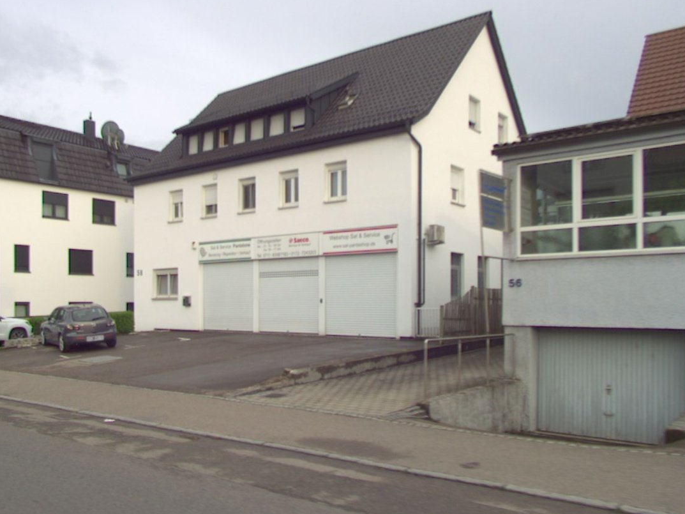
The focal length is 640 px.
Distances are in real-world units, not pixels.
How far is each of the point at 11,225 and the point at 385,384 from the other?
24.4 m

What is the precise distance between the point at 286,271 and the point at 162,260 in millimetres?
6902

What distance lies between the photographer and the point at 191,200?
26.5 meters

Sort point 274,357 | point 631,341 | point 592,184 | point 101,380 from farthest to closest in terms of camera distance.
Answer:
point 592,184, point 274,357, point 101,380, point 631,341

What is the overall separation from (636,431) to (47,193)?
2886 centimetres

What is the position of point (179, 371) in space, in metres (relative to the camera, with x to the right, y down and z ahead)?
(-3.88, 2.65, 14.75)

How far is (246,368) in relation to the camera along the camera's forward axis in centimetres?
1482

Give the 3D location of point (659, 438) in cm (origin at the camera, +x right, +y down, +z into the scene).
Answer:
(566, 321, 1207)

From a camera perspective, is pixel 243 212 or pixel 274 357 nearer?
pixel 274 357

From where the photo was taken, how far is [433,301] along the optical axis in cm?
2174

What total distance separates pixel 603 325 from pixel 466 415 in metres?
3.35

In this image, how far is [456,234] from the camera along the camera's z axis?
77.0ft

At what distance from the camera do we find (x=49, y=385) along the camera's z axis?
42.8 ft

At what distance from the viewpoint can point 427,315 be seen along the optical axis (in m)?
21.1

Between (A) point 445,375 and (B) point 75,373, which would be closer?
(A) point 445,375

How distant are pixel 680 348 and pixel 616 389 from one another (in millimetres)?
1266

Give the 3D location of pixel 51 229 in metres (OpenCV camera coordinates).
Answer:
(-15.03, -1.43, 31.58)

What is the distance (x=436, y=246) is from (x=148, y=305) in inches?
530

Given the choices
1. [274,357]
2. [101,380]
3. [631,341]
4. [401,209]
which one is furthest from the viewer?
[401,209]

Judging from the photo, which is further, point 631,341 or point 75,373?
point 75,373

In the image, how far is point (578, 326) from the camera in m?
12.6

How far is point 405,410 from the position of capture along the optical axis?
32.1ft

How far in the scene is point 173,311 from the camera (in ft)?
87.8
